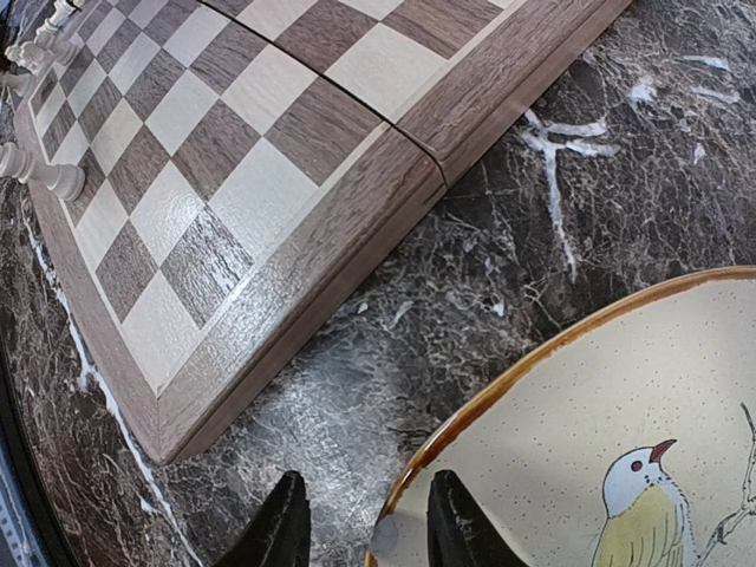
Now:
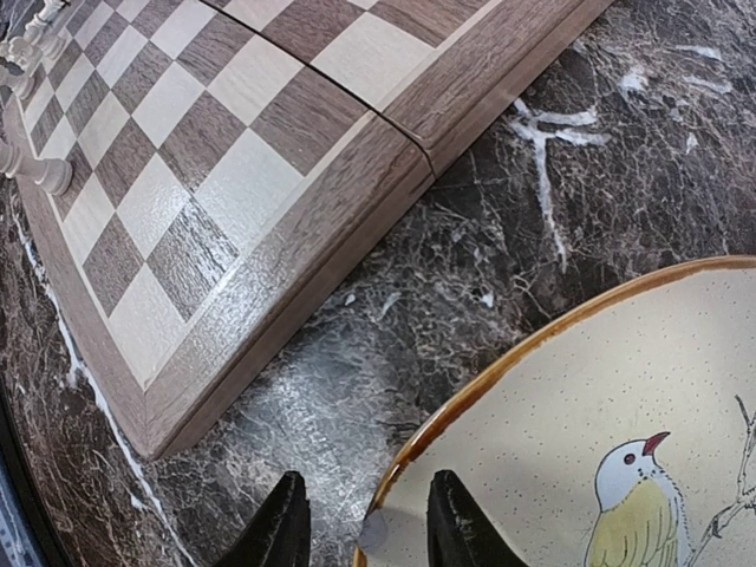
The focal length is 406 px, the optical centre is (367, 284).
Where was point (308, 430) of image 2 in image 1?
[320, 436]
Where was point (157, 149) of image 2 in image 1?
[171, 157]
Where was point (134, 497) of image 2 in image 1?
[143, 501]
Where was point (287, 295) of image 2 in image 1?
[302, 304]
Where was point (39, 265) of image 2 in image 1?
[50, 269]
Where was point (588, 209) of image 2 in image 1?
[598, 220]
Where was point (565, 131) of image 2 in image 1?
[575, 142]
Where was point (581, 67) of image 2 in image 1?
[591, 78]
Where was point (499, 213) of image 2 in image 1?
[510, 223]
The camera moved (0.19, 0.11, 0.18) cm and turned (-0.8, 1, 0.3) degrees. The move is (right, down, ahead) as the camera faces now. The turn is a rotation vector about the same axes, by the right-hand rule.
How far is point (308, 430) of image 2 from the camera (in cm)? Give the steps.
In image 1: (320, 436)
Lens distortion: too large to triangulate
Depth by eye ≈ 13.3 cm
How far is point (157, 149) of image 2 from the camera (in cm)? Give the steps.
In image 1: (171, 157)
Lens distortion: too large to triangulate
Depth by eye ≈ 13.4 cm
